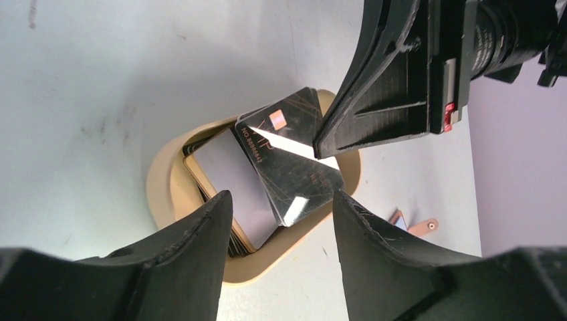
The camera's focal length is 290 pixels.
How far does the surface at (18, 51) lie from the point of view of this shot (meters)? 0.148
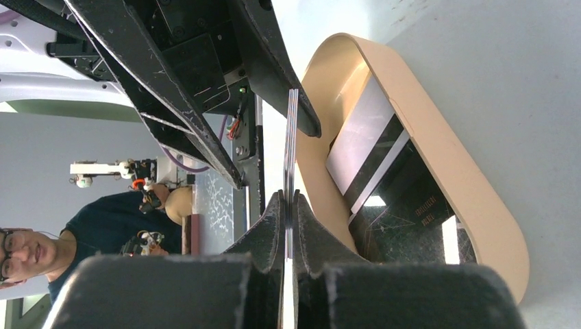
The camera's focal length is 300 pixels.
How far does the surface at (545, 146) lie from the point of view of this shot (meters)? 0.127
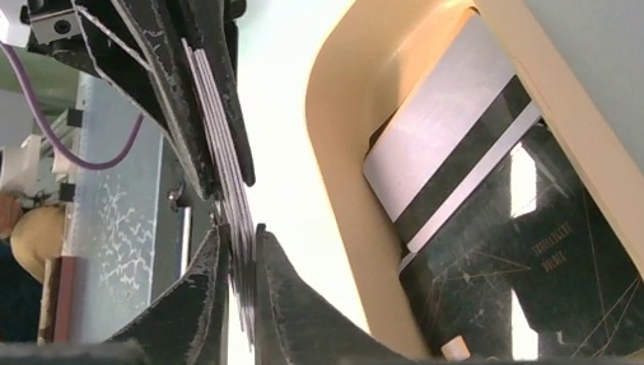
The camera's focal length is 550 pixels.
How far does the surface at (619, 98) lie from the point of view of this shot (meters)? 0.198
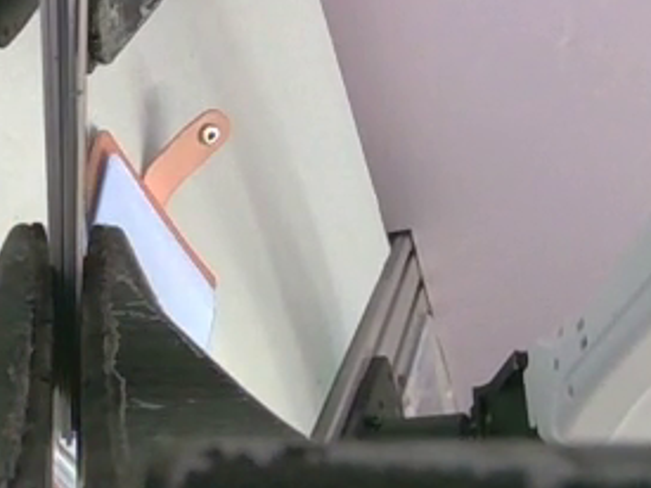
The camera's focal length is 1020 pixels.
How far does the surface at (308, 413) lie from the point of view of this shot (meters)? 0.597
